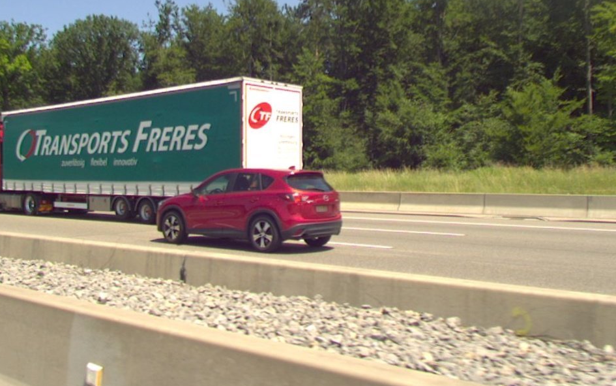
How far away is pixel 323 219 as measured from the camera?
11.6 m

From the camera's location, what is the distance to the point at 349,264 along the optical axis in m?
11.1

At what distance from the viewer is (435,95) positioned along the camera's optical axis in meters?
56.1

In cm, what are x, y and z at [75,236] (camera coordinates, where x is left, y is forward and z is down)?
(618, 1691, 111)

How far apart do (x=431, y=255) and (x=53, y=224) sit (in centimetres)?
1408

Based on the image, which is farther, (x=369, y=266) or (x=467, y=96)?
(x=467, y=96)

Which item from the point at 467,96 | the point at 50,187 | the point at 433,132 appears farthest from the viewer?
the point at 467,96

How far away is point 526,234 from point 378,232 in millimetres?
7199

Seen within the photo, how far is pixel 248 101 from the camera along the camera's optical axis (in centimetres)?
1705

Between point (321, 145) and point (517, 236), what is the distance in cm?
535

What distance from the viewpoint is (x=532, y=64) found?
58792 millimetres

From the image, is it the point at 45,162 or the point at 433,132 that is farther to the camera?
the point at 433,132

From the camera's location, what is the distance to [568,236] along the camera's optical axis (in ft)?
54.3

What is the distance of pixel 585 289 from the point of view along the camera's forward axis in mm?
8552

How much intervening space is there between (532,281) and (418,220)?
2217 mm

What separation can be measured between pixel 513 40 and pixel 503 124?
10795 mm

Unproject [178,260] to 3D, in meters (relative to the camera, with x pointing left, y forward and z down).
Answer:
(2.34, 11.64, 1.17)

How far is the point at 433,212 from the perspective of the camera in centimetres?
1128

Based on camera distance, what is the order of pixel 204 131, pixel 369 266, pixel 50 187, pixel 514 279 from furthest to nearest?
pixel 50 187 → pixel 204 131 → pixel 369 266 → pixel 514 279

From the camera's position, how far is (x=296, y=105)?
52.9 ft

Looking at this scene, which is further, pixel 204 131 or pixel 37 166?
pixel 37 166

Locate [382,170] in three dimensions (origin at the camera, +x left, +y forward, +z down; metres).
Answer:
(-1.28, 11.37, -0.38)

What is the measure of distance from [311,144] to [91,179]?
9107 mm
